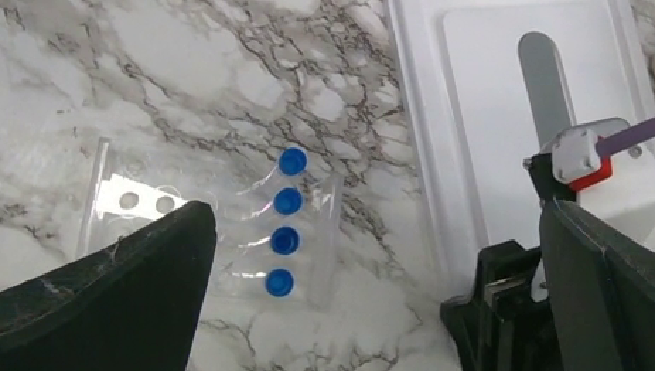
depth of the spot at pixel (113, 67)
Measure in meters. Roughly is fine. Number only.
0.37
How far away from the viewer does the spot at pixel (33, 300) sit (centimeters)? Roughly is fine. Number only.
9
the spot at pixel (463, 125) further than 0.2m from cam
Yes
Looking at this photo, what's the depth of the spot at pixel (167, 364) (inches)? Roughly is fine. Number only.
5
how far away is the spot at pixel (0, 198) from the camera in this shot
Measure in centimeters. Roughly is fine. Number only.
35
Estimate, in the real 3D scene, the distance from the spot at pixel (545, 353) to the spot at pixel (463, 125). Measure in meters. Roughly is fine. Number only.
0.18
